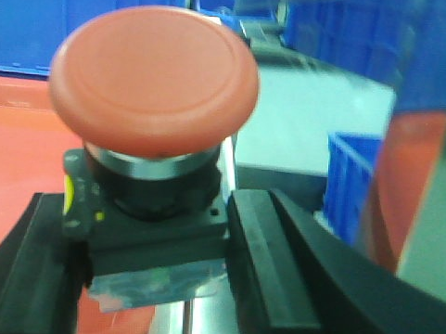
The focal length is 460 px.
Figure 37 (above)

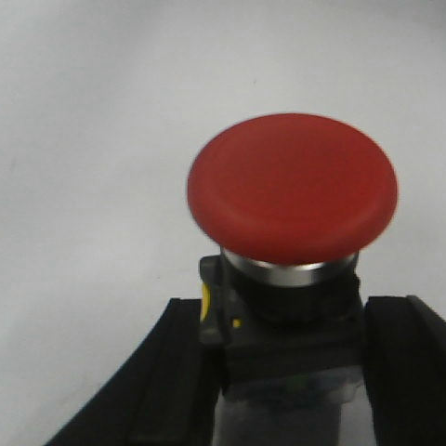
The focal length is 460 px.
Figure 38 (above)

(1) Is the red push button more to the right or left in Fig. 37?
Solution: left
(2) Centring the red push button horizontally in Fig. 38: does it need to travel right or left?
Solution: left
